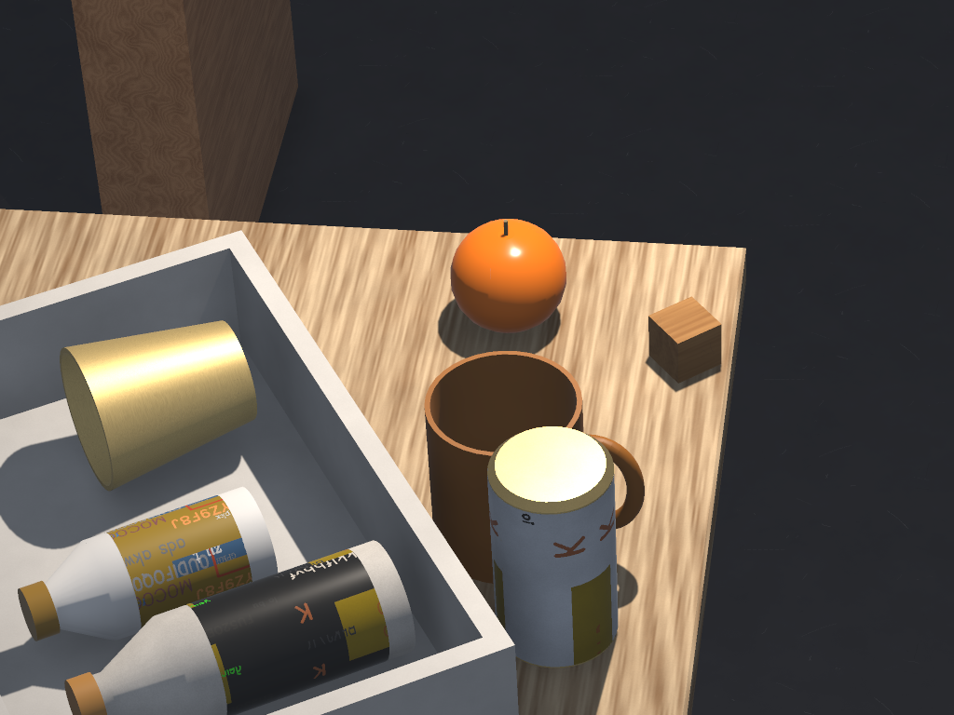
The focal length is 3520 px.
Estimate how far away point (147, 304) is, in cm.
204.9
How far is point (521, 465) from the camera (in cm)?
182.8
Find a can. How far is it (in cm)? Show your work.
Location: (554, 545)
Endpoints: (549, 426), (556, 667)
Span in pixels = √((556 − 549)² + (667 − 426)²) = 241 px
True span ≈ 13.3 cm
Depth = focal length × true span ÷ span in pixels = 3520 × 13.3 ÷ 241 = 194.3 cm
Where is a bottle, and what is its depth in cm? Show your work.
Location: (152, 569)
Endpoints: (23, 616), (267, 532)
Span in pixels = √((267 − 23)² + (616 − 532)²) = 258 px
True span ≈ 13.8 cm
Depth = focal length × true span ÷ span in pixels = 3520 × 13.8 ÷ 258 = 188.3 cm
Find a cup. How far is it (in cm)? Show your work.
Location: (156, 397)
Endpoints: (141, 334), (181, 455)
Span in pixels = √((181 − 141)² + (455 − 334)²) = 127 px
True span ≈ 7.2 cm
Depth = focal length × true span ÷ span in pixels = 3520 × 7.2 ÷ 127 = 199.6 cm
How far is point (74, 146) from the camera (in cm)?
368.5
